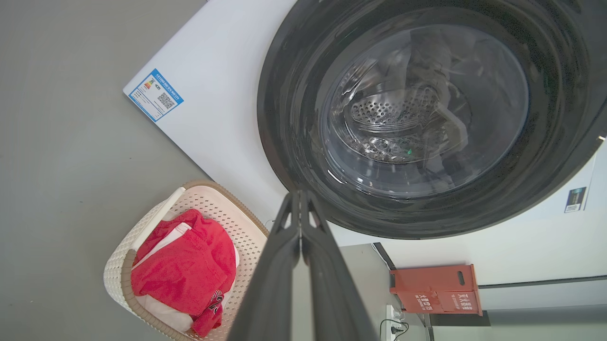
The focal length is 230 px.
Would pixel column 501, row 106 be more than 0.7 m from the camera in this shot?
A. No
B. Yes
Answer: A. No
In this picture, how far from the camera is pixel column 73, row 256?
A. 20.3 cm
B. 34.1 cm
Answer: B. 34.1 cm
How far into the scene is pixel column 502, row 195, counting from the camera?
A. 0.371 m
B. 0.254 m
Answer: A. 0.371 m
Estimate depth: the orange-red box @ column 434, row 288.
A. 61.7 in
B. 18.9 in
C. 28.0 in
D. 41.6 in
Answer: A. 61.7 in
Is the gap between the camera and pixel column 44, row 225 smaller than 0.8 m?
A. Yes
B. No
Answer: A. Yes
